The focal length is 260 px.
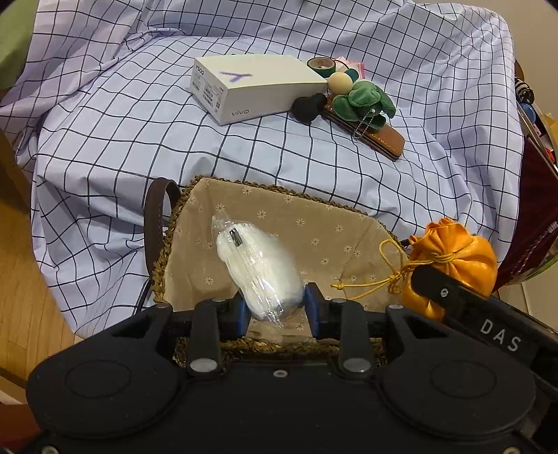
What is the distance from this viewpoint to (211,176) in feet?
0.865

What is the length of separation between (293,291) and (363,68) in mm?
480

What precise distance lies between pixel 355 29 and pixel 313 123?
0.298 meters

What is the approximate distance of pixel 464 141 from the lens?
397mm

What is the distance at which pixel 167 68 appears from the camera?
328mm

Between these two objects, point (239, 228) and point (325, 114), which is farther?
point (325, 114)

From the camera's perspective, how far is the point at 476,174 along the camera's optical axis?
0.381m

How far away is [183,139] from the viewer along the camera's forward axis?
0.264 m

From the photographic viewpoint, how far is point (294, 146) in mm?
303

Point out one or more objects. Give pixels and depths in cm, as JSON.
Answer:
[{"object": "green plush toy", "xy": [362, 99], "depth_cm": 31.7}, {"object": "blue checked cloth", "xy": [104, 139], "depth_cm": 23.9}, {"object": "brown wallet", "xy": [379, 138], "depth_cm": 36.3}, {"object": "cream ball", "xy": [341, 83], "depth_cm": 33.6}, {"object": "white vivo phone box", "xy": [251, 85], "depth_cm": 26.8}]

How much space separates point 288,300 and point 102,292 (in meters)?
0.294

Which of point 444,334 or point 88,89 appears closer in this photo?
point 444,334

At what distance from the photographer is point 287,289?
0.119 m

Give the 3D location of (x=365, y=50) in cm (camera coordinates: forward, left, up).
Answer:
(45.6, -18.4, 39.2)

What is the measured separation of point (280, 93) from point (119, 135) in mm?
210

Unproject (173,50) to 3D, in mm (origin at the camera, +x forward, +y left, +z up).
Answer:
(358, 195, 319)

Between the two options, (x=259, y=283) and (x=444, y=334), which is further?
(x=259, y=283)

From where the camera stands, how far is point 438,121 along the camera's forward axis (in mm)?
451
